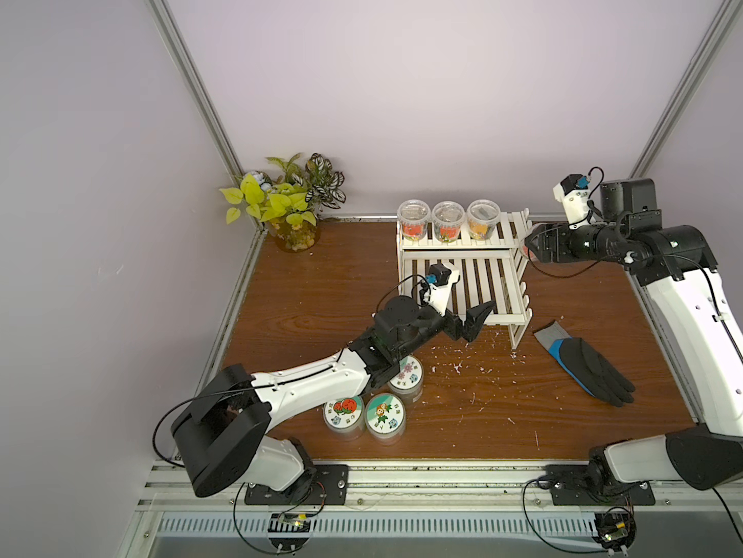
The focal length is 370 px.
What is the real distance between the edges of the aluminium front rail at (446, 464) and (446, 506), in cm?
7.3
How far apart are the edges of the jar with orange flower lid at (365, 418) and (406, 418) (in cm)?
8.5
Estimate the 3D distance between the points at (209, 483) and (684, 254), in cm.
62.2
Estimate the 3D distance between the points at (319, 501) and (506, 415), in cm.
42.9
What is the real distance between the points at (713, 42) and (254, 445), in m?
1.156
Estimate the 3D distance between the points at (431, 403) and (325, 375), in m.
0.401
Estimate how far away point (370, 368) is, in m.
0.591
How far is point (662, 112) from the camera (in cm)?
97.2
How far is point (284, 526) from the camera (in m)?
0.736
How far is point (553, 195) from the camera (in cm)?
65.7
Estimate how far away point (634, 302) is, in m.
1.056
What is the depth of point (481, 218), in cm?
75.9
